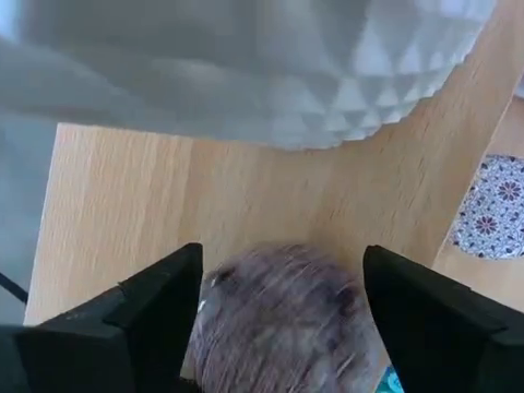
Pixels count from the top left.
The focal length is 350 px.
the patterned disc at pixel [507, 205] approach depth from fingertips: 0.107 meters
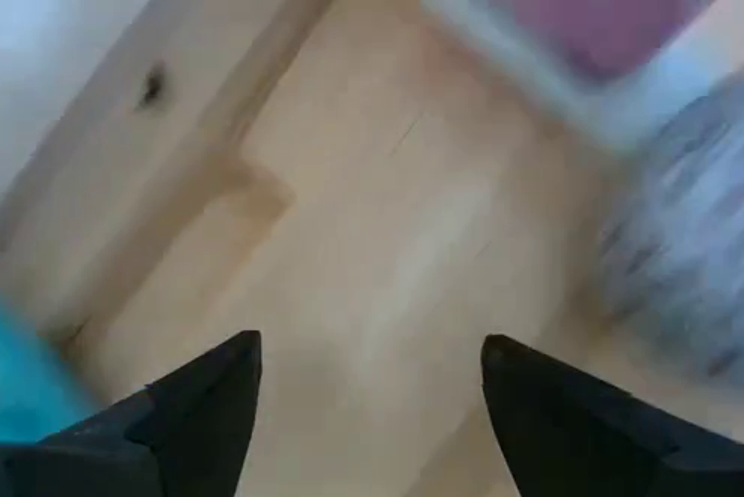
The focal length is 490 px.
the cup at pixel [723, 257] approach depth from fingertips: 0.012 meters
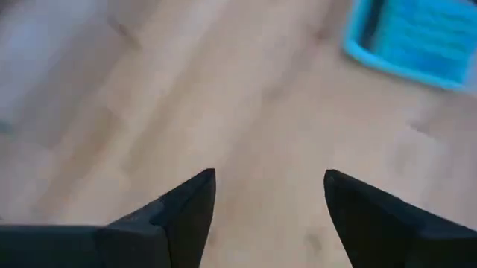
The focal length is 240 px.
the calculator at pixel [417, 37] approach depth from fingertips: 0.227 meters
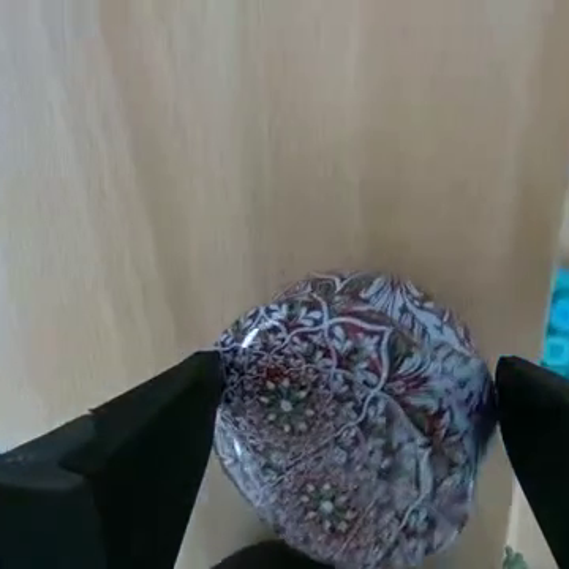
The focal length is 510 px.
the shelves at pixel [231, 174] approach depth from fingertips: 0.036 meters
